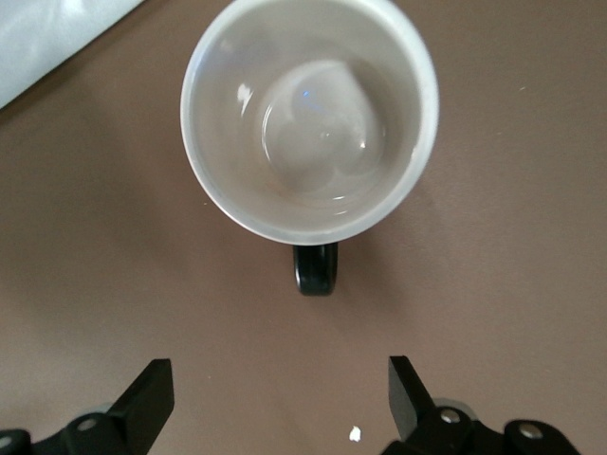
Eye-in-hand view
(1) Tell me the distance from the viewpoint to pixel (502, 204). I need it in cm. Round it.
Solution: about 21 centimetres
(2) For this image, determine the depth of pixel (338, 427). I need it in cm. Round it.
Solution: about 24 centimetres
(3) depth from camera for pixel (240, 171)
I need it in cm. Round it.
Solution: about 18 centimetres
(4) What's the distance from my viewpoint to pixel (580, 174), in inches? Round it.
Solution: about 8 inches
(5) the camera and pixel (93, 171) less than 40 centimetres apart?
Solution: yes
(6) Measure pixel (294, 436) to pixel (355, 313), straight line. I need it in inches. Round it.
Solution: about 4 inches
